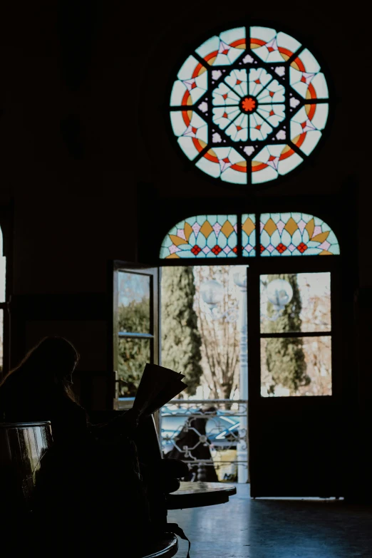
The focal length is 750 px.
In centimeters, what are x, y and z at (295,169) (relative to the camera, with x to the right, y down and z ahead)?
(103, -103, 706)

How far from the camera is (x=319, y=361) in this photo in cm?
674

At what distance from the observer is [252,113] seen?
723cm

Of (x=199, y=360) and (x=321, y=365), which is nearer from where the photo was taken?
(x=321, y=365)

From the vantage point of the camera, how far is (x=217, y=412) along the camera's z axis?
32.2ft

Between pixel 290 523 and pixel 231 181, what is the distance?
10.5 feet

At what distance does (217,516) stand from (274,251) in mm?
2425

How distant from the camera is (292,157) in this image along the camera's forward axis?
280 inches

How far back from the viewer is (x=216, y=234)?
7062 mm

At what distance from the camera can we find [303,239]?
6.95 metres

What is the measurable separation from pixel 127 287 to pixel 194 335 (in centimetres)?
1010

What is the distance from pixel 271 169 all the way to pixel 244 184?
0.30 metres

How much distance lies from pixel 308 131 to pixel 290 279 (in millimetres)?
1453

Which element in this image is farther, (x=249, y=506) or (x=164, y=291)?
(x=164, y=291)

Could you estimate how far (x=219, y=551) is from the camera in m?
4.67

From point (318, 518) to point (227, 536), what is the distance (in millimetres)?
969

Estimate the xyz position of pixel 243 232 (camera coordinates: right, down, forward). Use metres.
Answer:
(0.54, -0.43, 7.03)

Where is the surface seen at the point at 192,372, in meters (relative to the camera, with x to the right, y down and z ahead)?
(0.13, 2.06, 16.58)

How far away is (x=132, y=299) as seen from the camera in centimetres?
662

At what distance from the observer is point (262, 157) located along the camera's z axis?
7.19 meters

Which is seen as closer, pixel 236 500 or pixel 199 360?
pixel 236 500
